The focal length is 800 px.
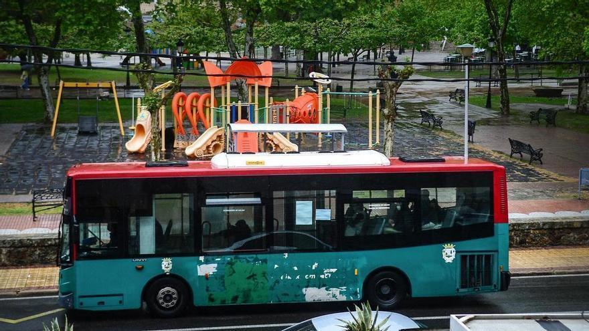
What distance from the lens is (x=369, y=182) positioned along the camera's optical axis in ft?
52.3

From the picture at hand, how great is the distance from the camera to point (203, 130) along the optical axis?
40.3 meters

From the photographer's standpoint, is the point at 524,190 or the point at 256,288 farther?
the point at 524,190

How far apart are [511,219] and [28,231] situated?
12333mm

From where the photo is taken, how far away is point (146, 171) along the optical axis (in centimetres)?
1535

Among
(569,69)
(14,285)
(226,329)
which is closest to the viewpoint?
(226,329)

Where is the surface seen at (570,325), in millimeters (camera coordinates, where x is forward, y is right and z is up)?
(9250, 3187, -1854)

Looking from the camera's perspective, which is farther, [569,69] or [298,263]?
[569,69]

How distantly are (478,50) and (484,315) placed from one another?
2888 inches

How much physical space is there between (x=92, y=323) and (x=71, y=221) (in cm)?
209

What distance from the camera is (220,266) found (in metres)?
15.6

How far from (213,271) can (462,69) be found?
59.7 meters

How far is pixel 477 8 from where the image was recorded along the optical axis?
57812 millimetres

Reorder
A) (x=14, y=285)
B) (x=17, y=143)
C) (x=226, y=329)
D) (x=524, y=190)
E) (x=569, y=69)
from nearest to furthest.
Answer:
(x=226, y=329)
(x=14, y=285)
(x=524, y=190)
(x=17, y=143)
(x=569, y=69)

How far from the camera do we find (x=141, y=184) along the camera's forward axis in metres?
15.3

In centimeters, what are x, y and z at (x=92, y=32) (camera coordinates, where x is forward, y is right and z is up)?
(3975, -1001, 661)

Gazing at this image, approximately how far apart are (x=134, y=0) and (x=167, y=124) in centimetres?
682

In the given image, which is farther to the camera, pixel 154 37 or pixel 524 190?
pixel 154 37

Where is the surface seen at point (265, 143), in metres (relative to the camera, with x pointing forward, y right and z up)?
(29.22, -1.06, 0.81)

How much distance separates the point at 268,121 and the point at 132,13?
10930 mm

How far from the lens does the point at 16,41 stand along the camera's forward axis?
42.8m

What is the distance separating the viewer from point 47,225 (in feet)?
71.9

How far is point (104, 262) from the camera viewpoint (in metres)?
15.3
